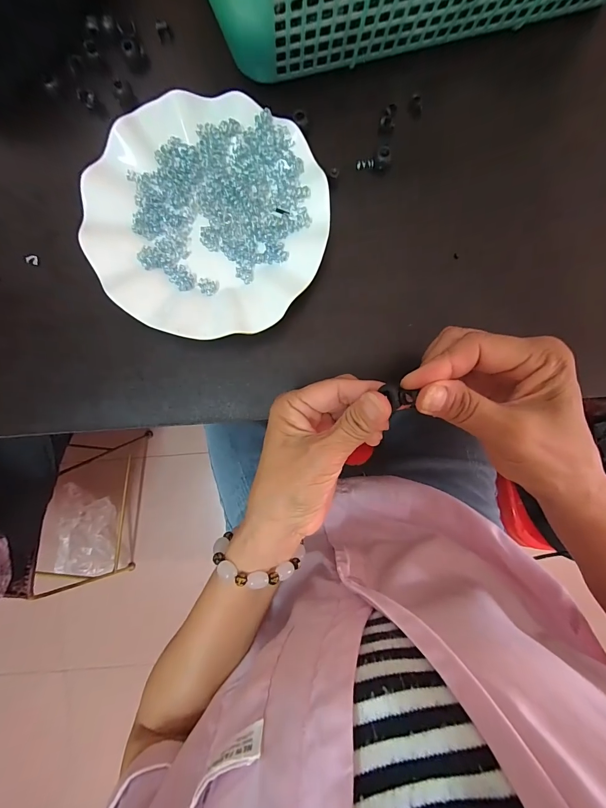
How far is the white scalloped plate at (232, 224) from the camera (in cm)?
27.0
